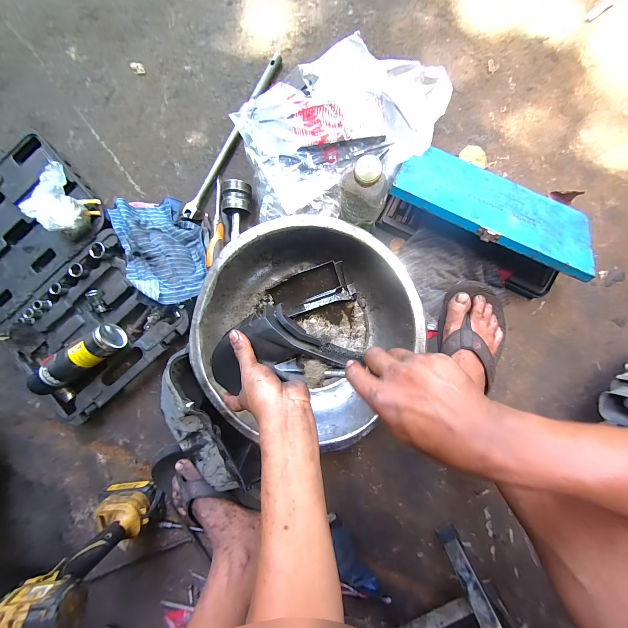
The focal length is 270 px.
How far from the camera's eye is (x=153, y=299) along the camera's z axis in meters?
0.460

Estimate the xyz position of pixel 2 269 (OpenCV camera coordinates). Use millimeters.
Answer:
(-615, -88, 530)

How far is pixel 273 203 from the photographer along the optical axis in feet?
1.532

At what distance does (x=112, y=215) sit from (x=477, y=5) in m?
0.763

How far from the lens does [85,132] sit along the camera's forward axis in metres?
0.547

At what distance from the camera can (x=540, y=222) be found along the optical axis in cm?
42.1

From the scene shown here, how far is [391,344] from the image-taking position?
1.533 ft

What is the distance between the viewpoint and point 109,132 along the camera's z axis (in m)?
0.543

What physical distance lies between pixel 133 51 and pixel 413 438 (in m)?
0.832

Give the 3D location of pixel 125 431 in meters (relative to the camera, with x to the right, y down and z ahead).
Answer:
(-0.393, 0.246, 0.562)

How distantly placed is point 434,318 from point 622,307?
33.9 cm

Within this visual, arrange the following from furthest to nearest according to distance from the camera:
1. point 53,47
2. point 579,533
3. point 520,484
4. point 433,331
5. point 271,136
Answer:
point 53,47, point 433,331, point 271,136, point 579,533, point 520,484

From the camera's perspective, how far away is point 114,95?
541 millimetres

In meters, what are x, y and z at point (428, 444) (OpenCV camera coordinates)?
(0.089, 0.101, 0.208)

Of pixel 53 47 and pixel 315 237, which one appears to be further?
pixel 53 47

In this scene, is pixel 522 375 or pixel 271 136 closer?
pixel 271 136

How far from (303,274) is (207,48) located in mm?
495

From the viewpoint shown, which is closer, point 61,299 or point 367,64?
point 367,64

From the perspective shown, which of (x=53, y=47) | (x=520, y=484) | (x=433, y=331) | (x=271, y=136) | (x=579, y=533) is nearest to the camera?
(x=520, y=484)

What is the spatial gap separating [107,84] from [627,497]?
92.6cm

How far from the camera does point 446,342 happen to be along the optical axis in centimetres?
45.0

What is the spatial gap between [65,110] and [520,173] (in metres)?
0.900

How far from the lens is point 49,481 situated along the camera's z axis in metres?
0.592
